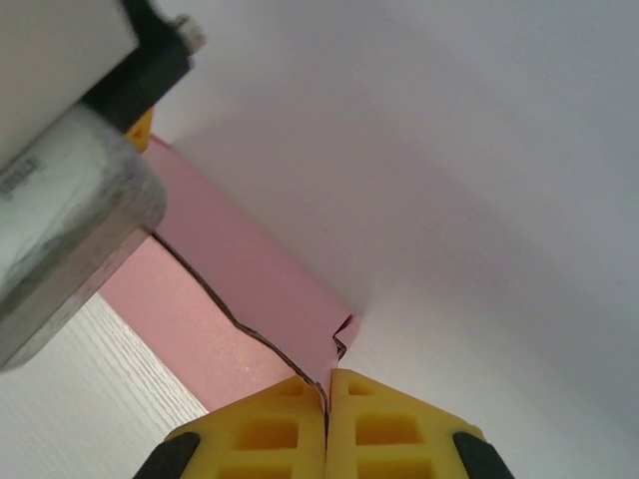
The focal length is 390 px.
Q: distance camera the surface at (532, 75)
Measure in inches.
A: 8.4 inches
Q: Need depth of the surface at (499, 384) from the camera. Measure in inches.
A: 7.6 inches
Q: Find the distance between the surface at (543, 77) and the camera. Measure in inches.
A: 8.4 inches
Q: Check whether the distance from the camera to the surface at (568, 140) exceeds 10 inches.
A: No
